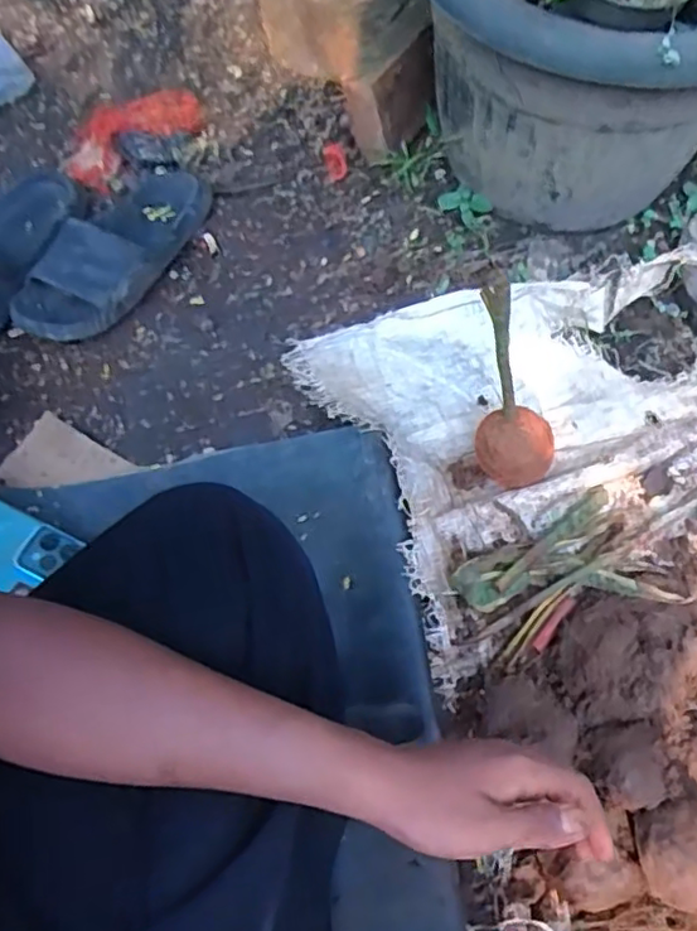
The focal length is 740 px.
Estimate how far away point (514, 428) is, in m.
0.599
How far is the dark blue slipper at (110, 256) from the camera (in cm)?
83.8
